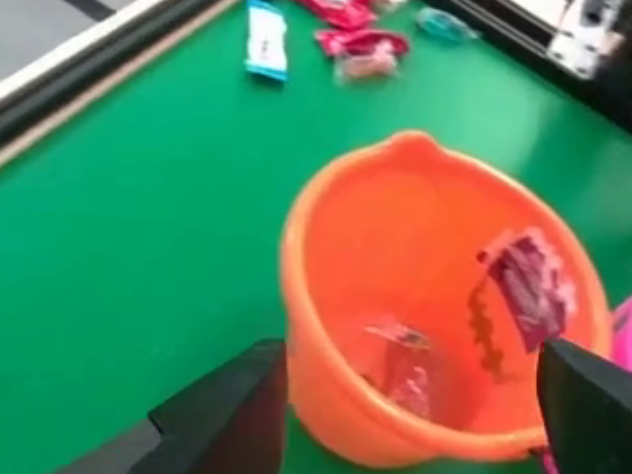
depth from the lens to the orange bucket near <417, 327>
around 0.399 meters

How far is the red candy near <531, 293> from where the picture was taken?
around 0.340 meters

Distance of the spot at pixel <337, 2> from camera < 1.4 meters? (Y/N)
Y

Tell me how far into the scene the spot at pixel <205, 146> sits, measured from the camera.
around 0.474 meters

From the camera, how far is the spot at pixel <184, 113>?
around 0.487 meters

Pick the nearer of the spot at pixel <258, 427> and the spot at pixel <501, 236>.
the spot at pixel <258, 427>

